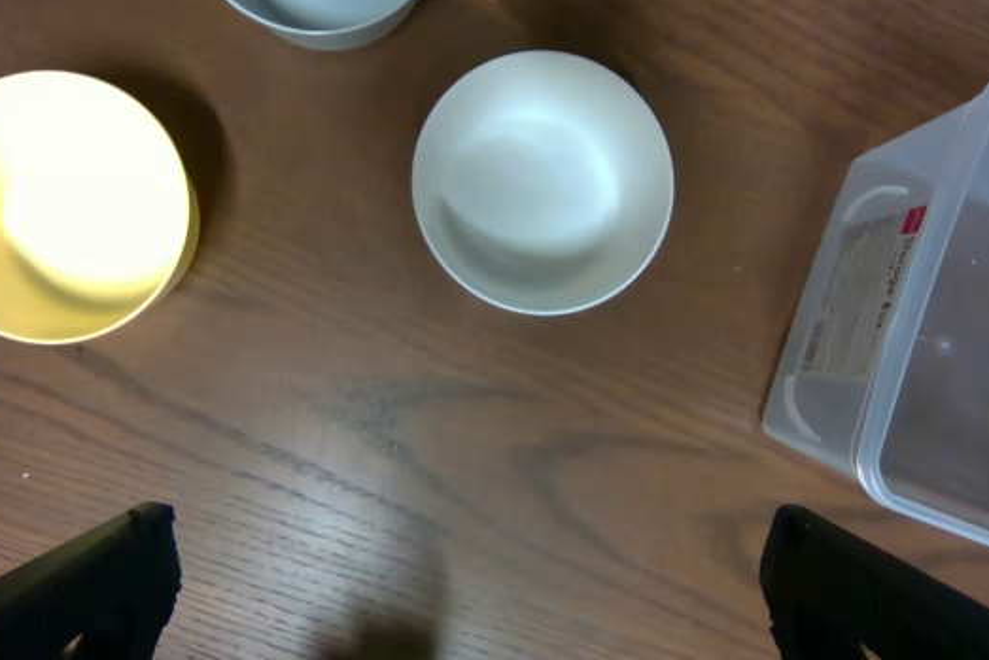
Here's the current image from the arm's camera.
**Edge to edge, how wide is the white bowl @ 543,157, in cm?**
Somewhere near 12.1 centimeters.

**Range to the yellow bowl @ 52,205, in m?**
About 0.306 meters from the camera.

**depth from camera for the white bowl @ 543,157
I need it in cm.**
Its depth is about 32.1 centimeters.

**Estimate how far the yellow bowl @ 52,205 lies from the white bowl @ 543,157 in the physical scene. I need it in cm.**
Roughly 25.1 centimeters in a straight line.

